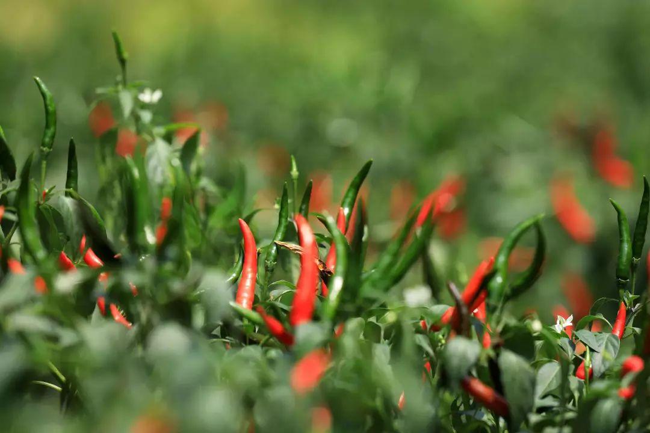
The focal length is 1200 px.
From the red chili pepper at (306, 275) to the green chili pepper at (48, 125) it is 211mm.
The spot at pixel (389, 369) lies at roughly 656mm from the camera.
The range from the camera to the red chili pepper at (306, 275) is 691mm.
Relative to the camera, the green leaf at (460, 359) sits at a depth of 638mm.
The camera sees the spot at pixel (19, 316) at a depth of 626mm.
Of the green chili pepper at (48, 125) and the spot at pixel (145, 294), the camera is closer to the spot at pixel (145, 294).
The camera sees the unripe green chili at (29, 215) at a depth of 684mm.
The distance from the camera to the spot at pixel (165, 167) is 854mm.
